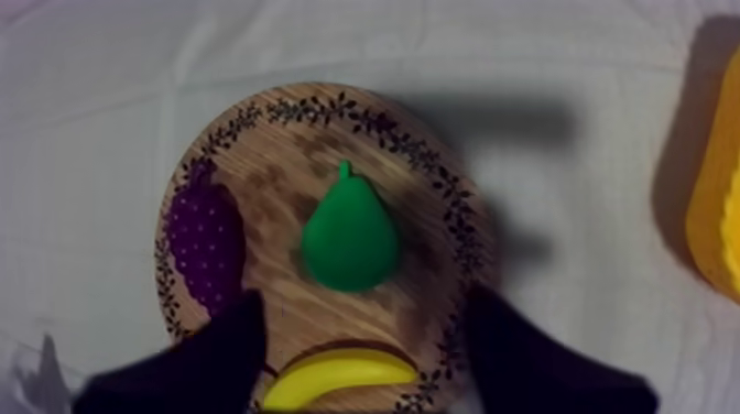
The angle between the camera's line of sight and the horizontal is 74°.
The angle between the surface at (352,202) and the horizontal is 37°.
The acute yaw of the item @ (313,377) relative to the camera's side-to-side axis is 20°.
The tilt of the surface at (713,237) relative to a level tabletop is 77°.
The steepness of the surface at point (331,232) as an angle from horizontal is 16°.
